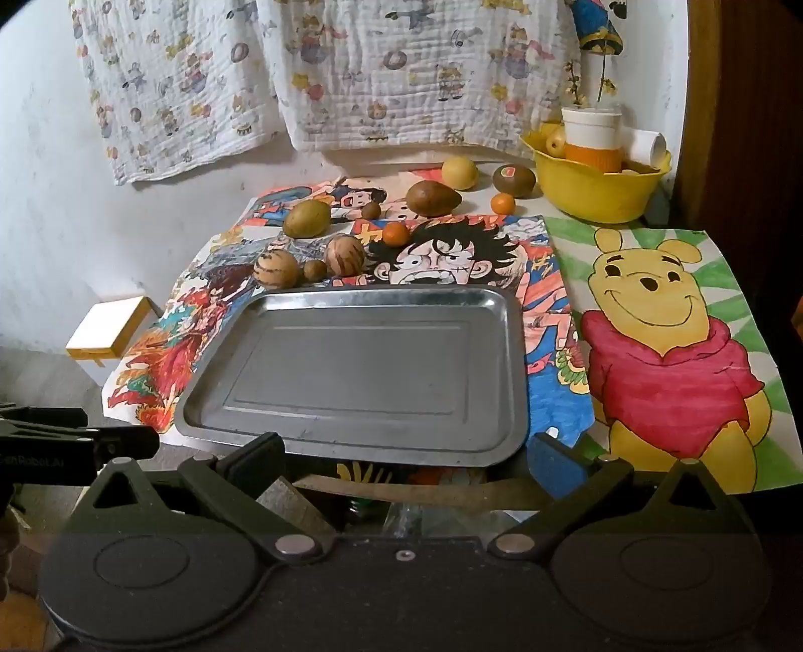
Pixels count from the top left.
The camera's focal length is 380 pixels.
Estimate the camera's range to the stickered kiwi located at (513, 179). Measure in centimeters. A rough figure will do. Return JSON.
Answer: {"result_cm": 50}
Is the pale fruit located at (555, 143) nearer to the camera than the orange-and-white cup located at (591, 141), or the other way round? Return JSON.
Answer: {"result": "orange-and-white cup"}
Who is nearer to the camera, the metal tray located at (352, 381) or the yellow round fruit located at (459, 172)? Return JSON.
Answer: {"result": "metal tray"}
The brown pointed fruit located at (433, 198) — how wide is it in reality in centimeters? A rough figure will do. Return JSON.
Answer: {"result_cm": 7}
